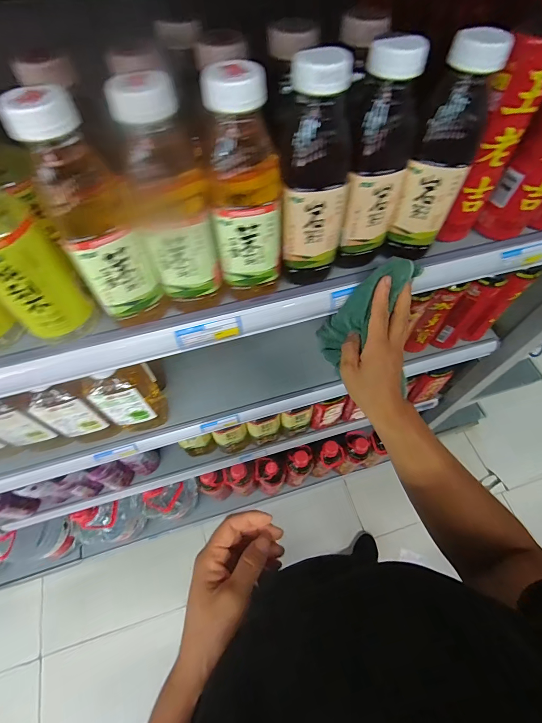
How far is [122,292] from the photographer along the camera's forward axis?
31.1 cm

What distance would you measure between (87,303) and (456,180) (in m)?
0.38

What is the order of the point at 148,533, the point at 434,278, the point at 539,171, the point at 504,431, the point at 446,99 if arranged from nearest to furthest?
the point at 446,99 < the point at 539,171 < the point at 434,278 < the point at 148,533 < the point at 504,431

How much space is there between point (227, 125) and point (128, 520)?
1100 millimetres

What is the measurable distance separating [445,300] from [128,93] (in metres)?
0.52

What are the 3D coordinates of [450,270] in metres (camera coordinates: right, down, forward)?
(0.265, -0.135, 0.500)

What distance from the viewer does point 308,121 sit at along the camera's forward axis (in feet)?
0.85

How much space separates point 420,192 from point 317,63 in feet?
0.52

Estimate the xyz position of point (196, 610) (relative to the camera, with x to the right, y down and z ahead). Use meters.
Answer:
(-0.063, 0.211, 0.289)

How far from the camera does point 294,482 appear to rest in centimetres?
118.3

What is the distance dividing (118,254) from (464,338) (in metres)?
0.66

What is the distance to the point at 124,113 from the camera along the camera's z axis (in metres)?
0.23

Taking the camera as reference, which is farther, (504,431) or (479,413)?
(504,431)

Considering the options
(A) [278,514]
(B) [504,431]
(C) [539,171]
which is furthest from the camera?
(B) [504,431]

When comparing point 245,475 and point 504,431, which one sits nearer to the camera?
point 245,475

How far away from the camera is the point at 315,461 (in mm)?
1030

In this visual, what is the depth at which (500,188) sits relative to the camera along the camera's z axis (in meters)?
0.39

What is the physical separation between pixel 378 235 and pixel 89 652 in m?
1.71

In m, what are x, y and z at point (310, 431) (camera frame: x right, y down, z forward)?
(0.104, 0.187, 0.899)

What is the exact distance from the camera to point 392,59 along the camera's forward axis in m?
0.26

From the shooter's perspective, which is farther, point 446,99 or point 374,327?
point 374,327

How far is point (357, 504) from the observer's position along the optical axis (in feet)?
4.29

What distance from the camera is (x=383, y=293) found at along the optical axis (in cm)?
38.2
